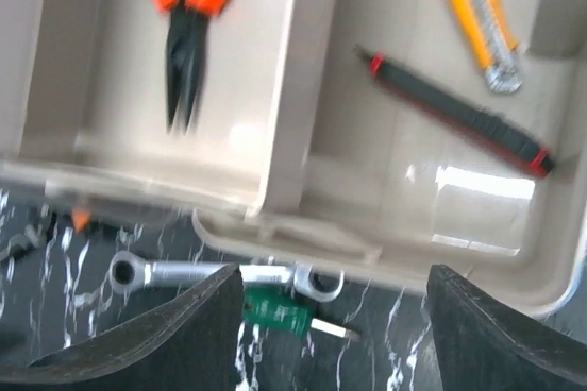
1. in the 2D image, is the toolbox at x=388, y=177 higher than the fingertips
yes
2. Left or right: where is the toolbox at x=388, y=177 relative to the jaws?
right
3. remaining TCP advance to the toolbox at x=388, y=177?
0.166 m
